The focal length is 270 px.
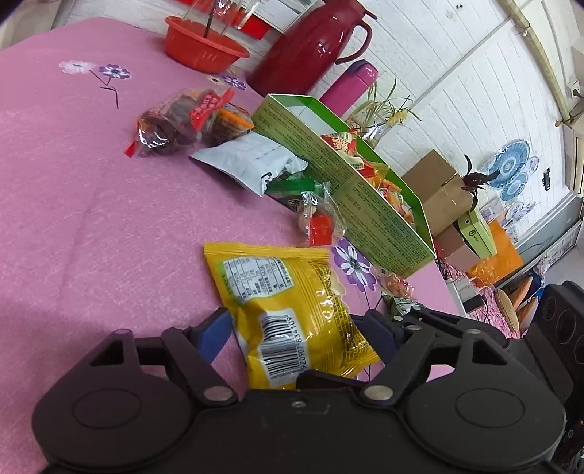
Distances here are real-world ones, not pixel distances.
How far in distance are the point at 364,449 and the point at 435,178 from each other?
0.951 metres

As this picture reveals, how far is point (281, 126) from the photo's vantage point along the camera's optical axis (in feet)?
0.919

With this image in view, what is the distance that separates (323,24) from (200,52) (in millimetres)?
258

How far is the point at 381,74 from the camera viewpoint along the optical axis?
0.607 m

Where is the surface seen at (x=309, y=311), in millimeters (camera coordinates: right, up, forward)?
(6, -35, 151)

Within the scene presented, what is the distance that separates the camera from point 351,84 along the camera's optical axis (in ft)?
1.577

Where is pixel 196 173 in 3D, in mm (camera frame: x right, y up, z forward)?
(-91, 67, 222)

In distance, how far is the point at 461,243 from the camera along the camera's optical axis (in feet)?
3.122

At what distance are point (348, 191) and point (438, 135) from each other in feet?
2.447

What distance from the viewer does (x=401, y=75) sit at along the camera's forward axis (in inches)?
24.16

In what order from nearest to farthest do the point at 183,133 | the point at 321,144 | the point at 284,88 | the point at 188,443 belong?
the point at 188,443
the point at 183,133
the point at 321,144
the point at 284,88

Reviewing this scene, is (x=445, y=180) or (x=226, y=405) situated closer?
(x=226, y=405)

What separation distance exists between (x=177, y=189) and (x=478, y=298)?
0.878 meters

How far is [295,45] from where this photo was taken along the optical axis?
1.427 feet

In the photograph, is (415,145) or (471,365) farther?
(415,145)

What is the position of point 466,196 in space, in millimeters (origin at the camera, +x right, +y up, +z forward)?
(604, 189, 831)

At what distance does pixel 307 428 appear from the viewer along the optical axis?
49 millimetres

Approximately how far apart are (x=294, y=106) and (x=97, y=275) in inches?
14.57

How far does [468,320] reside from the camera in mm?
183

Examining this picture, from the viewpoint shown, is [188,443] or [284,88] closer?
[188,443]

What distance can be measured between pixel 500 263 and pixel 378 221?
125.2 centimetres

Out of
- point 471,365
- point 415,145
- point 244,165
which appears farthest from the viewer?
point 415,145

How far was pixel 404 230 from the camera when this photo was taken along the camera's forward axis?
29.8 centimetres
